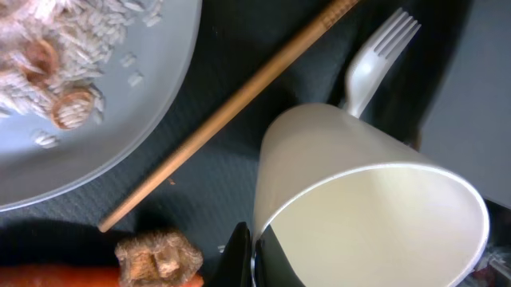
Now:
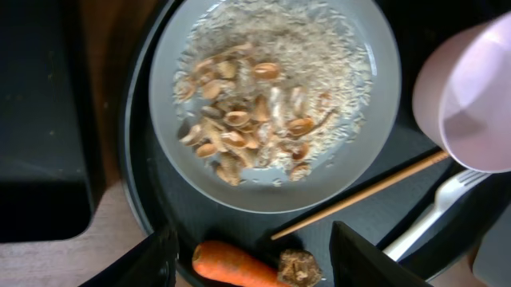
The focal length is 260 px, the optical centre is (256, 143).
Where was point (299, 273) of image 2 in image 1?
[162, 268]
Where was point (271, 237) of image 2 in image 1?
[100, 228]
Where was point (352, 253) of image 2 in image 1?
on the gripper
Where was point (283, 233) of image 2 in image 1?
[119, 216]
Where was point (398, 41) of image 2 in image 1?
out of view
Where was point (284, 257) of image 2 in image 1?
[121, 256]
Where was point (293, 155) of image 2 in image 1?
[27, 76]
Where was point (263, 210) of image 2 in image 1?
[22, 200]
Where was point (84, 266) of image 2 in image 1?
out of view
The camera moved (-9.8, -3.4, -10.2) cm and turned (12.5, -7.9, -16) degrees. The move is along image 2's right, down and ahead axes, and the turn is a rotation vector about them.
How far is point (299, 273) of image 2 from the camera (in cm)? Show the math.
Match in image 1: (162, 268)
Lens distortion: small
With the camera's turn undone = (162, 268) rotated by (-12.5, 7.9, 16) degrees = (151, 307)
Shift in x = 151 − 299 = -148 px
Pixels from centre = 151 − 256 = -105 px
Depth = (focal length × move right − pixels from centre × move ahead) / shift = (260 × (-9.8) − (-105) × (-10.2)) / (-148) = (-2548 − 1071) / (-148) = -3619 / (-148) = 24.5 cm
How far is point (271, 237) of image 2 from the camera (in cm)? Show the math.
Match in image 1: (100, 228)
Lens distortion: small
With the camera's turn undone = (100, 228) rotated by (-12.5, 7.9, 16) degrees = (111, 243)
Shift in x = 111 − 271 = -160 px
Pixels from centre = 111 − 256 = -145 px
Depth = (focal length × move right − pixels from centre × move ahead) / shift = (260 × (-9.8) − (-145) × (-10.2)) / (-160) = (-2548 − 1479) / (-160) = -4027 / (-160) = 25.2 cm
